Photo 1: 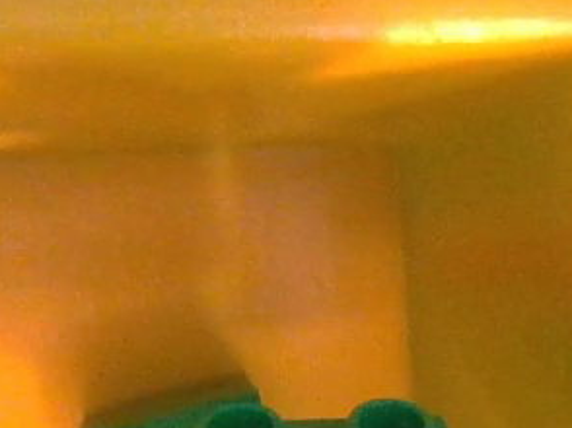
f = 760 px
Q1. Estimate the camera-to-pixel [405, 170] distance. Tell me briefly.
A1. The camera is 14.7 cm from pixel [405, 170].

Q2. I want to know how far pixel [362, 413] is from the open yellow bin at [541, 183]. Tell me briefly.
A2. That's roughly 3.7 cm.

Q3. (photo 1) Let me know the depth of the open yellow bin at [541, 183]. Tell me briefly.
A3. I'd estimate 9.6 cm.

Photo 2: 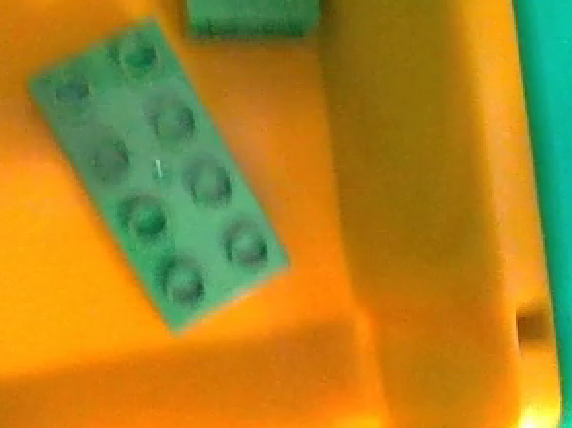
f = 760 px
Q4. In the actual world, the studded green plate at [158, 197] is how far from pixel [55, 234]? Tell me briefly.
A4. About 3.0 cm, straight-line.

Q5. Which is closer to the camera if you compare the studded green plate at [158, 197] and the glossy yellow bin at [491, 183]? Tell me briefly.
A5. The glossy yellow bin is nearer the lens.

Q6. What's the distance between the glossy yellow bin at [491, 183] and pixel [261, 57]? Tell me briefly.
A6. I get 8.7 cm.

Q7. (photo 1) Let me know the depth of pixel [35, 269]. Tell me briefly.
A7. Maybe 13.9 cm.

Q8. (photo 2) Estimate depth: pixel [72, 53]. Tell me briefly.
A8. Approximately 18.1 cm.

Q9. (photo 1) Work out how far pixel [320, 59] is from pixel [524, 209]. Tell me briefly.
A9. They're about 3.7 cm apart.

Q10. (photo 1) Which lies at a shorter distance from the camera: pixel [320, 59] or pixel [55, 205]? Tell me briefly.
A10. It looks like pixel [320, 59] is nearer.

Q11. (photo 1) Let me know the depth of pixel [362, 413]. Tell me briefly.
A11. It's 8.3 cm away.

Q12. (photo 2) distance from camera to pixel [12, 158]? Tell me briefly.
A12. 17.8 cm from the camera.

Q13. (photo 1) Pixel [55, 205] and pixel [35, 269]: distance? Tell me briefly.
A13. 1.2 cm

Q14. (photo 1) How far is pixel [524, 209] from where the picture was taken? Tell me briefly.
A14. It's 10.1 cm away.

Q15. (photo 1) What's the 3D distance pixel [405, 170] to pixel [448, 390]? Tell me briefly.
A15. About 4.3 cm, straight-line.

